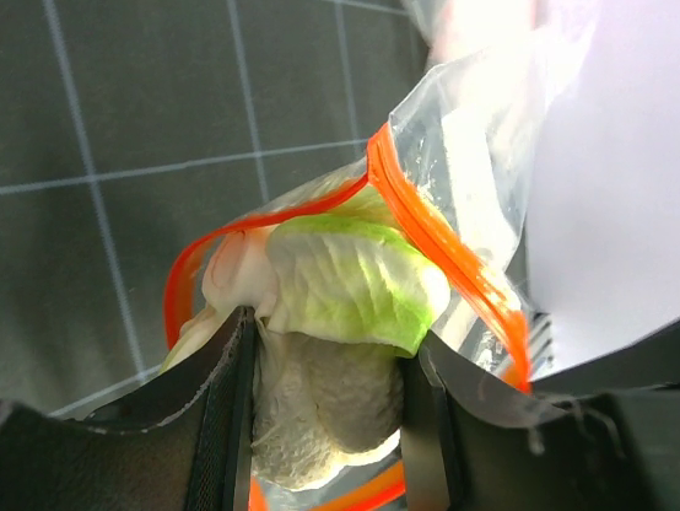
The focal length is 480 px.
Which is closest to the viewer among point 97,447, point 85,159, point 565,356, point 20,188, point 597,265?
point 97,447

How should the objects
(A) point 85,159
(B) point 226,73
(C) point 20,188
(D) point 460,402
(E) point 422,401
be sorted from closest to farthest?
1. (D) point 460,402
2. (E) point 422,401
3. (C) point 20,188
4. (A) point 85,159
5. (B) point 226,73

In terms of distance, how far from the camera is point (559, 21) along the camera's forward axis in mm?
632

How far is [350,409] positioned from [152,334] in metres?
0.188

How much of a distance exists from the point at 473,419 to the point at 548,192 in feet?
2.302

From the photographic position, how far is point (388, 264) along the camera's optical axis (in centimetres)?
11.2

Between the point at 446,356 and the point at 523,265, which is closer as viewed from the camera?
the point at 446,356

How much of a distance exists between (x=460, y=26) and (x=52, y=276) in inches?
15.67

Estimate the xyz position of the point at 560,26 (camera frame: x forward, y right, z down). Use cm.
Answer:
(63.2, 29.0, -30.1)

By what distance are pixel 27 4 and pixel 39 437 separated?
9.82 inches

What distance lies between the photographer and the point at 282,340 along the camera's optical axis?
116 mm

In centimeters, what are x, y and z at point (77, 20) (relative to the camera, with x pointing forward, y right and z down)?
(23.4, -12.8, -11.5)

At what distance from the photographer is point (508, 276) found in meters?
0.639

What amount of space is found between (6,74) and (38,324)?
114 mm

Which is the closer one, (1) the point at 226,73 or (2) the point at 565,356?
(1) the point at 226,73

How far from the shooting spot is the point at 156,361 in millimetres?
269

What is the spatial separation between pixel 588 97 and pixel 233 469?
68.7 centimetres

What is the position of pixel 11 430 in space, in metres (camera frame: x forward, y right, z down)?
(0.036, -0.025, 0.013)

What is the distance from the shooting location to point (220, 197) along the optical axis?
0.298 metres

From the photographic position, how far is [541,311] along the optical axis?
0.738 meters

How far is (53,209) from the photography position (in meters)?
0.228

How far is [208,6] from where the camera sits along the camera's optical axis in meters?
0.288

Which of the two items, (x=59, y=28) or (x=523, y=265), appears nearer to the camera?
(x=59, y=28)
